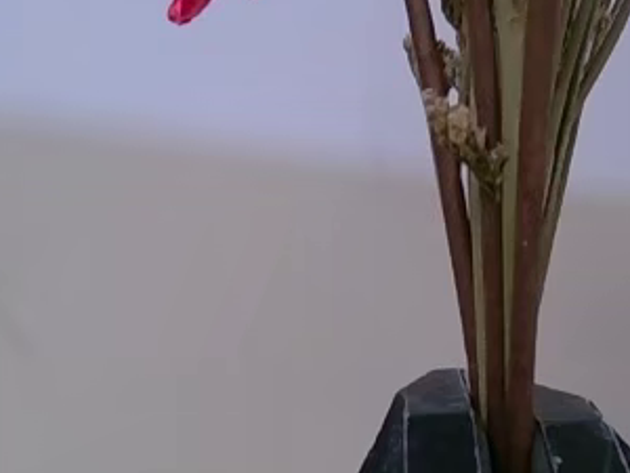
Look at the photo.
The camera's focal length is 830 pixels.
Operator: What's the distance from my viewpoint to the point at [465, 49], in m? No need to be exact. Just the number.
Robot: 0.08
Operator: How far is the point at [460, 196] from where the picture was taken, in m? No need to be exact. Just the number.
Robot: 0.08
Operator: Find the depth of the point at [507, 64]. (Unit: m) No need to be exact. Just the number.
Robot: 0.08
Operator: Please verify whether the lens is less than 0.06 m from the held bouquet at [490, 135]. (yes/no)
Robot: no
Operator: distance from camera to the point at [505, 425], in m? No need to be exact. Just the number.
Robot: 0.08
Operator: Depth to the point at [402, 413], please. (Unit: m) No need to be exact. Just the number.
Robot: 0.08
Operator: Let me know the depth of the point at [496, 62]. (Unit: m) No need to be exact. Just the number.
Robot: 0.08
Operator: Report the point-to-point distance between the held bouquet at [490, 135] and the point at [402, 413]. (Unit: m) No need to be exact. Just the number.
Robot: 0.03
